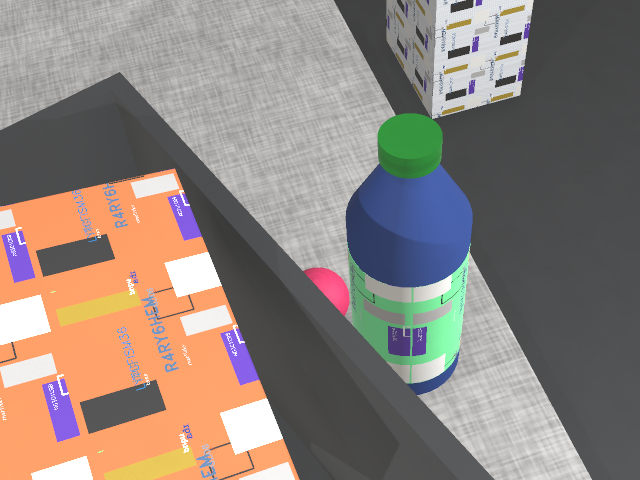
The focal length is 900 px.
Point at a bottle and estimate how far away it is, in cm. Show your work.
Location: (410, 254)
Edges: (347, 247), (468, 258)
Apparent size = √((468 - 347)² + (258 - 247)²) = 121 px
Actual size ≈ 6.3 cm
Distance = focal length × actual size / apparent size = 900 × 6.3 / 121 = 46.9 cm
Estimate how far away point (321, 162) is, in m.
0.67
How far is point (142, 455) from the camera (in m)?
0.33
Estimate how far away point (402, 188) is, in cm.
42.5
